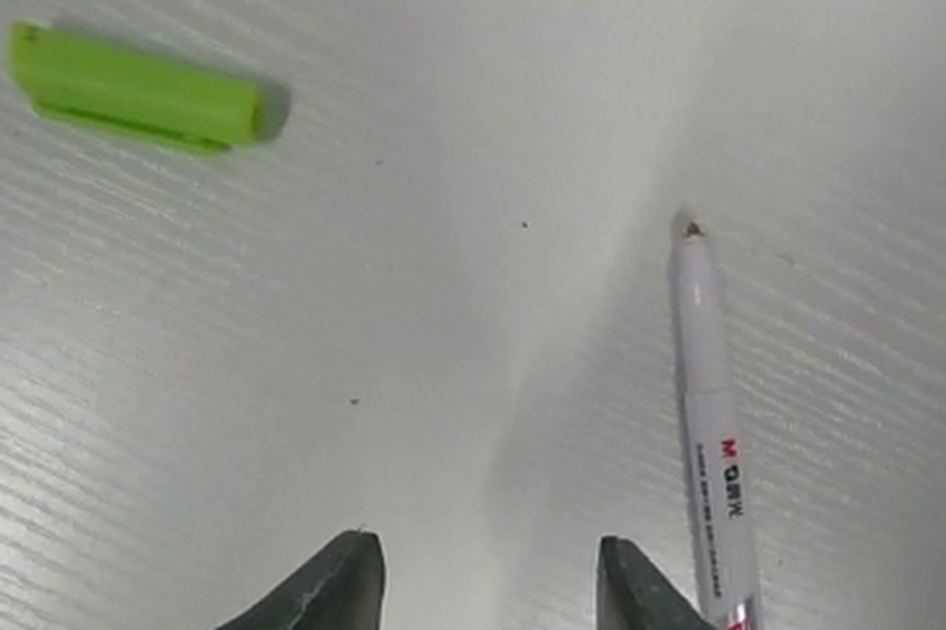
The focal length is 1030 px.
### Pushing the light green cap at (82, 79) from its left side in the image, would it travel toward the middle or the edge of the photo? Answer in JSON.
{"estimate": "the middle"}

### Which side of the frame should the arm head for if it wants to avoid the light green cap at (82, 79): right or left? Answer in JSON.
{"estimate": "right"}

